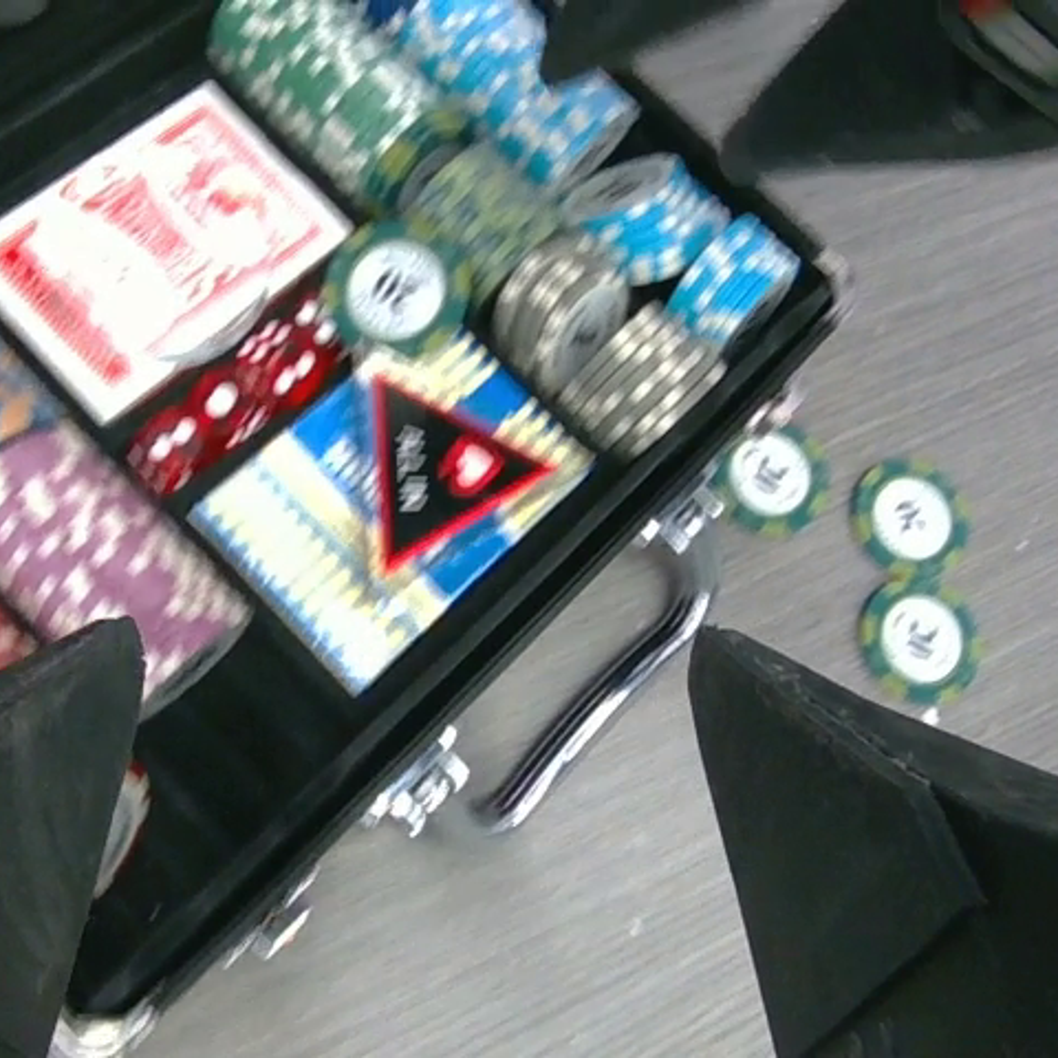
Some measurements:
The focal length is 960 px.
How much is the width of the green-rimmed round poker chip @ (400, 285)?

Close to 4 cm.

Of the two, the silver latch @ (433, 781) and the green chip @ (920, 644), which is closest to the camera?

It's the silver latch.

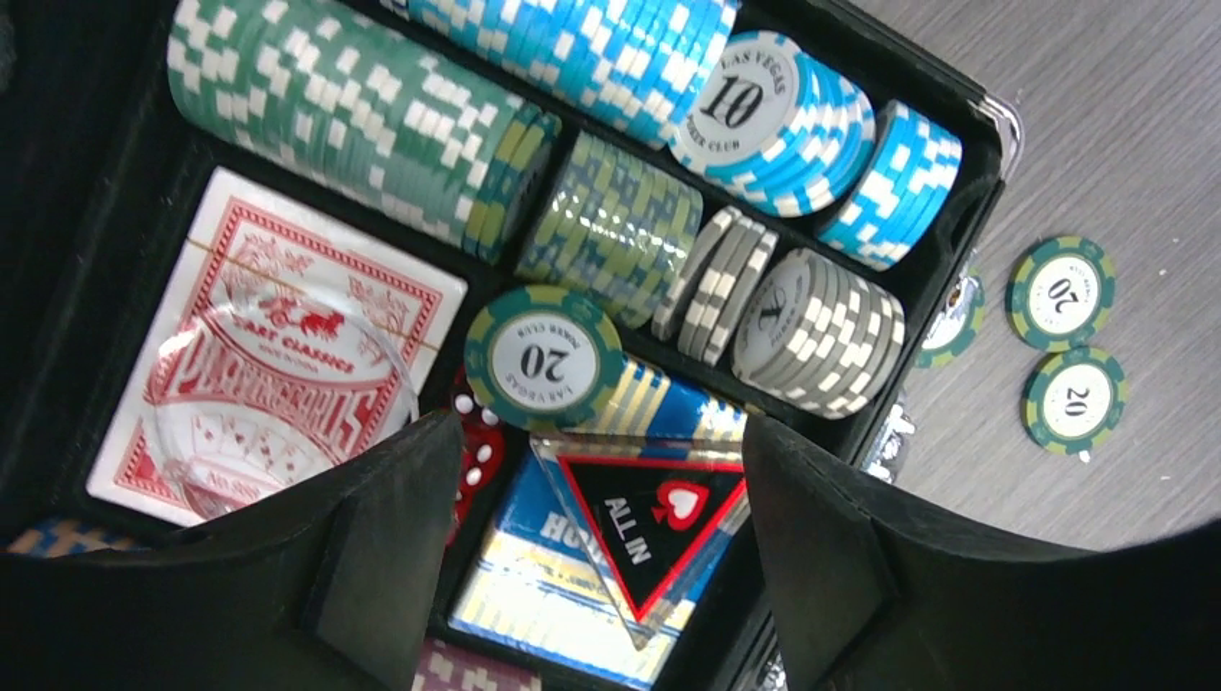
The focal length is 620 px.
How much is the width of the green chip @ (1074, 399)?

Close to 4 cm.

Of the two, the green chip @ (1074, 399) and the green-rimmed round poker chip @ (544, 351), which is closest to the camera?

It's the green-rimmed round poker chip.

